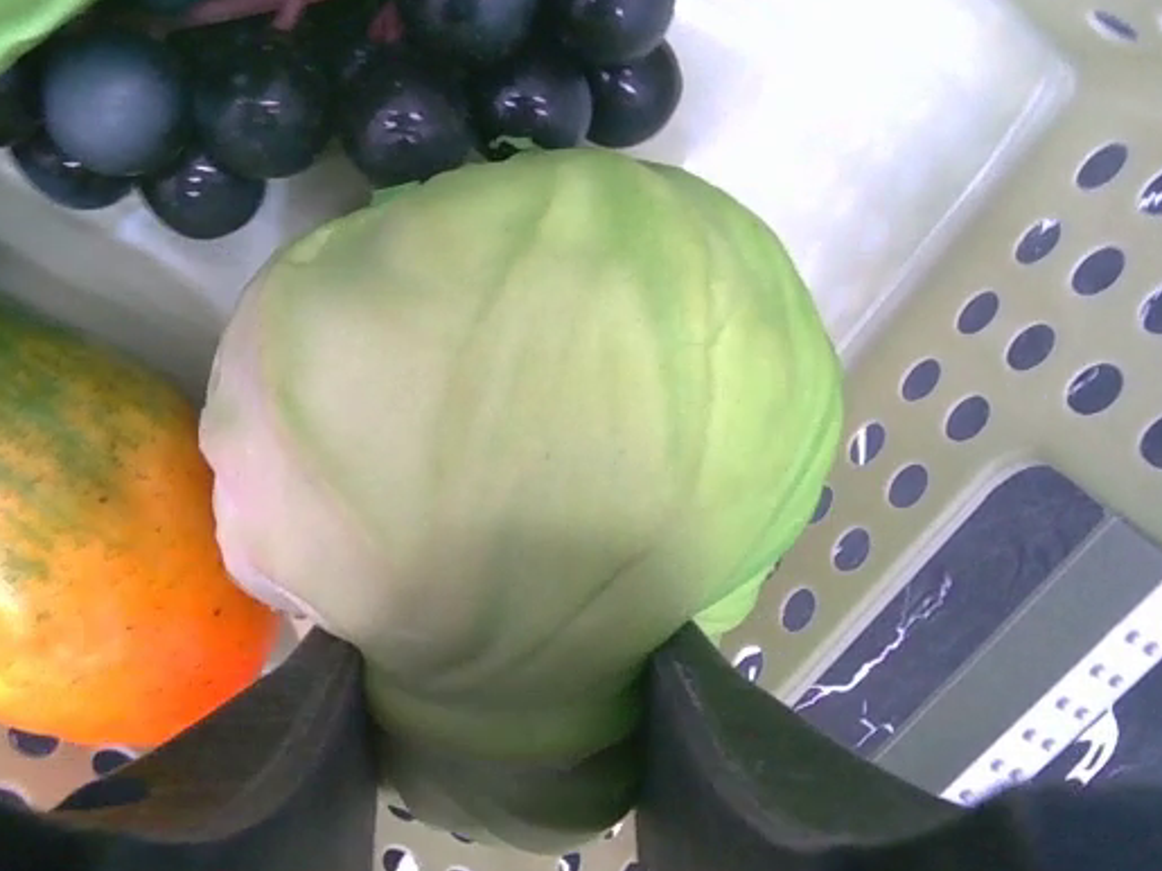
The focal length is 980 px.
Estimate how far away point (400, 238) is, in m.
0.108
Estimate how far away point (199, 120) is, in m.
0.128
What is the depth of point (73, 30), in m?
0.119
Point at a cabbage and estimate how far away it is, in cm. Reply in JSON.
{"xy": [520, 425], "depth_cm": 10.2}
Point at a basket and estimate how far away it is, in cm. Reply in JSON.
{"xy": [1097, 150], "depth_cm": 16.2}
